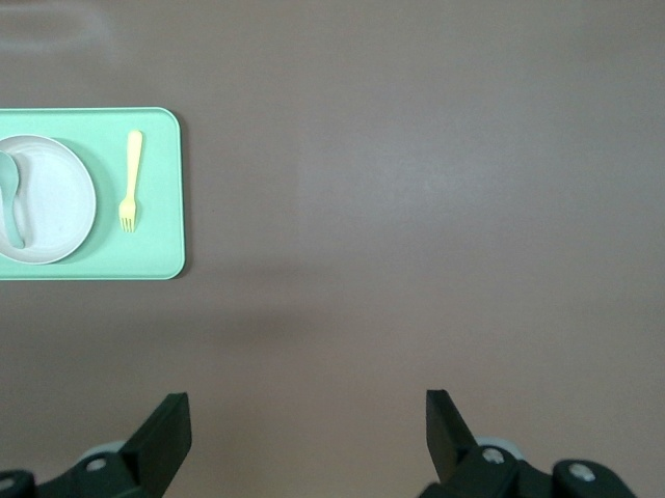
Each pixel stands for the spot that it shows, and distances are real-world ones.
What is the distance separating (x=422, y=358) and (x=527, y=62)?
0.48 metres

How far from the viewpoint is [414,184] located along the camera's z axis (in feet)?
2.03

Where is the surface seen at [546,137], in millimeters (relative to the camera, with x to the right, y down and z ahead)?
(322, -173, 609)

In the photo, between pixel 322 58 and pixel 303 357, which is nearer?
pixel 322 58

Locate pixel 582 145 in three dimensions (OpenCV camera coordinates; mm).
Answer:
(378, -161, 609)

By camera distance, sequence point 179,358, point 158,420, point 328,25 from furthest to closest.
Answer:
point 179,358 > point 328,25 > point 158,420

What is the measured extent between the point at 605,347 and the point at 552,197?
0.26 m

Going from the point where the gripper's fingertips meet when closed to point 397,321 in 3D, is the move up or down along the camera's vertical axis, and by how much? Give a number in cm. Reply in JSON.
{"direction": "down", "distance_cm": 5.2}

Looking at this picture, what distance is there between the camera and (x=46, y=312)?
0.65m

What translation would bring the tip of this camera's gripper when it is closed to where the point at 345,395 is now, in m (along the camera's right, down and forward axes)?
(0.028, 0.176, 0.488)

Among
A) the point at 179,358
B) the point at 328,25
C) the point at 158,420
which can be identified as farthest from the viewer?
the point at 179,358

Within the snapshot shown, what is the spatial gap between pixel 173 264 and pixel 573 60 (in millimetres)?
686

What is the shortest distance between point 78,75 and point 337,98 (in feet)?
1.31

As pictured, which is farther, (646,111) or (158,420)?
(646,111)

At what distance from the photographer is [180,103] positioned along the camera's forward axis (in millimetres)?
613

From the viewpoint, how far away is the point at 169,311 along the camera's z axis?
643 mm

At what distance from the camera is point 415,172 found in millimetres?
617

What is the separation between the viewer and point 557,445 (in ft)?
2.14

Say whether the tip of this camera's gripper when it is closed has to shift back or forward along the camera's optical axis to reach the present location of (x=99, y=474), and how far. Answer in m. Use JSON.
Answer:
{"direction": "back", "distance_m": 0.065}

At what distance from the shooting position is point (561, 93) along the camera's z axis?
60.2cm

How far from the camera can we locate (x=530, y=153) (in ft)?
2.00

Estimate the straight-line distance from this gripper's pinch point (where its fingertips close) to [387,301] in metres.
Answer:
0.48

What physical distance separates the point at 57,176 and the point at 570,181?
79.3 cm

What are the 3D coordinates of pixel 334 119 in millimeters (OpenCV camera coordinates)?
(-1, -200, 612)

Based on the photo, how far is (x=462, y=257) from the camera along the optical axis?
628 millimetres

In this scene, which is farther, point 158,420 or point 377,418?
point 377,418

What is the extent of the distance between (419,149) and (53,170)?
1.854 ft
